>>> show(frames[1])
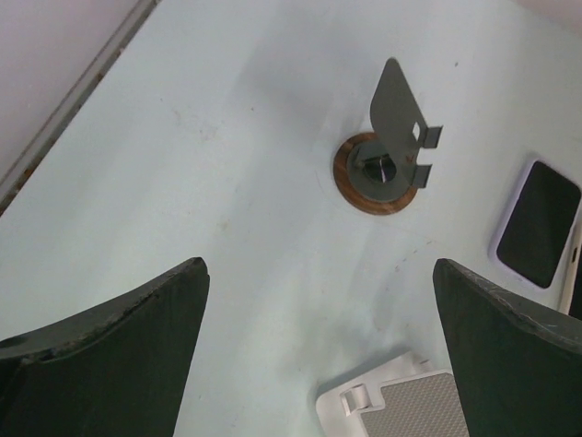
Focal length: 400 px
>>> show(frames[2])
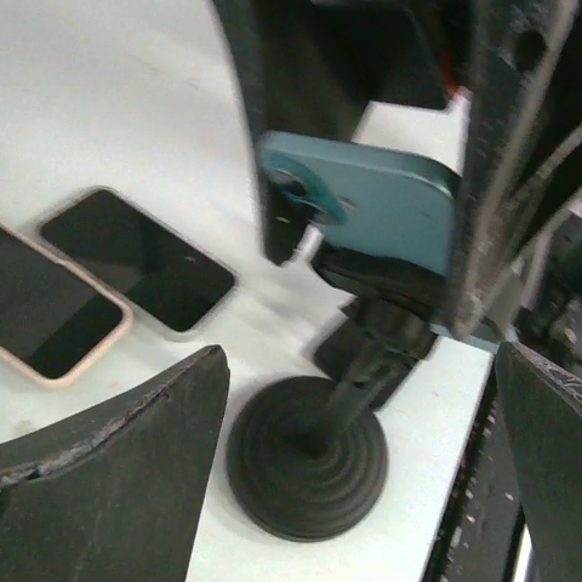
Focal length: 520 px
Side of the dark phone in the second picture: left.
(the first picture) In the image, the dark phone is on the right.
